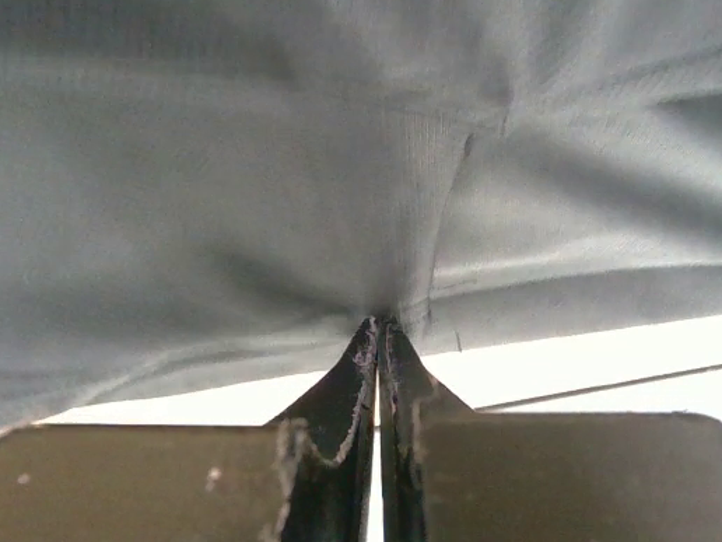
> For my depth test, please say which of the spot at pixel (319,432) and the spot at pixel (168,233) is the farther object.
The spot at pixel (168,233).
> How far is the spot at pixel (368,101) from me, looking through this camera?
Around 10.5 cm.
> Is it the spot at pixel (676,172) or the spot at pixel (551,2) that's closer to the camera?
The spot at pixel (551,2).
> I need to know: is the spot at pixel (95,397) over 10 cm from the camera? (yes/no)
Yes.
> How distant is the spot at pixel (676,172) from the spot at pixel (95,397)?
Around 17.9 cm.
